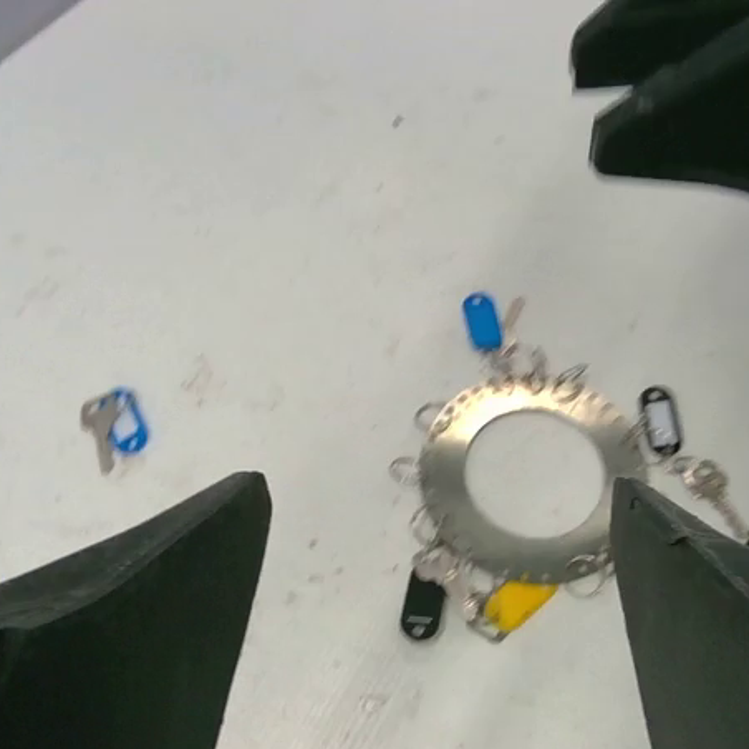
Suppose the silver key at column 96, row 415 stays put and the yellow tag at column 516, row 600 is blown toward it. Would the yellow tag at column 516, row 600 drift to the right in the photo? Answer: no
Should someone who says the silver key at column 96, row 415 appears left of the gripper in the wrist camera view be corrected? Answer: no
